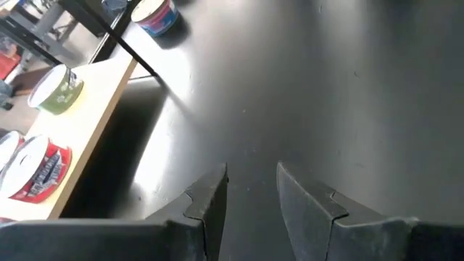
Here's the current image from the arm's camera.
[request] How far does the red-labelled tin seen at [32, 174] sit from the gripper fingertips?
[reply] 11.5 in
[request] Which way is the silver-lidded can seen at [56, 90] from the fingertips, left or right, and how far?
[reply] 11.4 in to the left
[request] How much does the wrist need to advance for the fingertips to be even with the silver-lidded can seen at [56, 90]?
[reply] 10.5 in
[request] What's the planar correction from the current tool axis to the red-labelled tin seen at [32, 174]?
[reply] 9.6 in to the left and 3.2 in down
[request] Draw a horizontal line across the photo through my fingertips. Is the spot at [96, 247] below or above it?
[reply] below
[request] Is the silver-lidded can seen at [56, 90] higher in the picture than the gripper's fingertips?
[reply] yes
